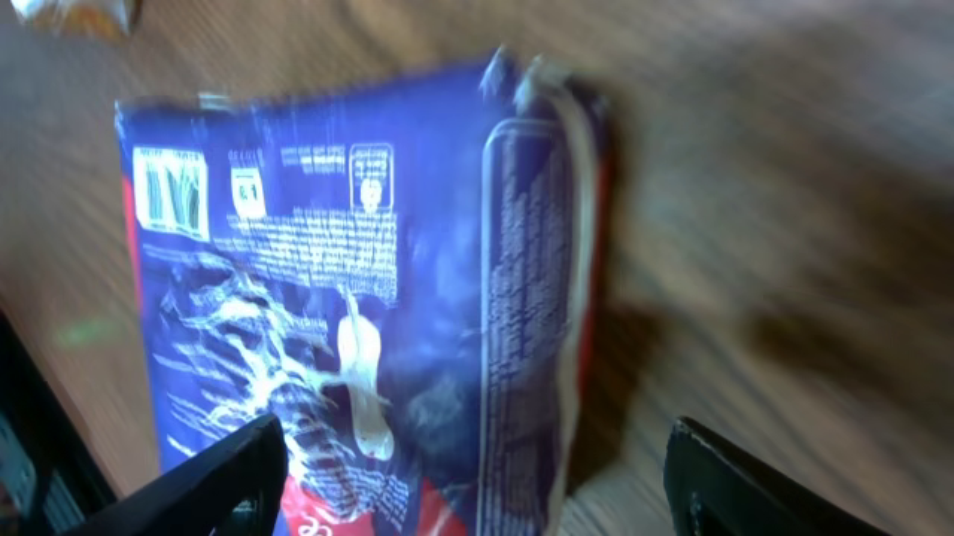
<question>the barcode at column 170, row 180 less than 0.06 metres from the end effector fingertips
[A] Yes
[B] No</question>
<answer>[B] No</answer>
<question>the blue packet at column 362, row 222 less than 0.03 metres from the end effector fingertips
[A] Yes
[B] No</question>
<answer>[B] No</answer>
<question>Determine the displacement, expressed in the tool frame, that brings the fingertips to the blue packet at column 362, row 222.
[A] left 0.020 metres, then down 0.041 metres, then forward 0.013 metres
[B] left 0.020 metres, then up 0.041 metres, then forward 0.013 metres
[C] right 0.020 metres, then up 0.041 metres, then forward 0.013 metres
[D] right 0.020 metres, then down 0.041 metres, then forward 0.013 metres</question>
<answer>[B] left 0.020 metres, then up 0.041 metres, then forward 0.013 metres</answer>
